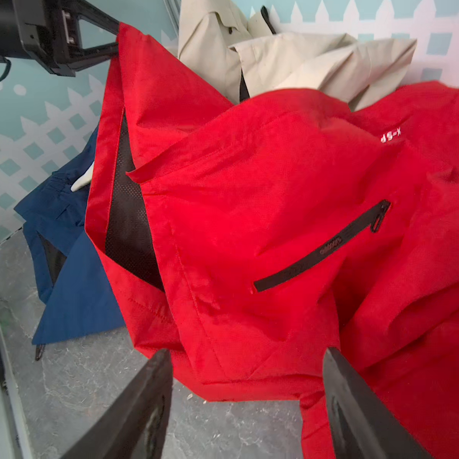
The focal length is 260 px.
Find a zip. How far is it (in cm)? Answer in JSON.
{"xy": [370, 220], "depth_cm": 29.9}
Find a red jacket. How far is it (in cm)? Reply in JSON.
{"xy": [408, 231], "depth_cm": 24.7}
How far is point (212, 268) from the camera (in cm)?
28.7
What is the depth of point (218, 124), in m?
0.241
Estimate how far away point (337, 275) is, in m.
0.286
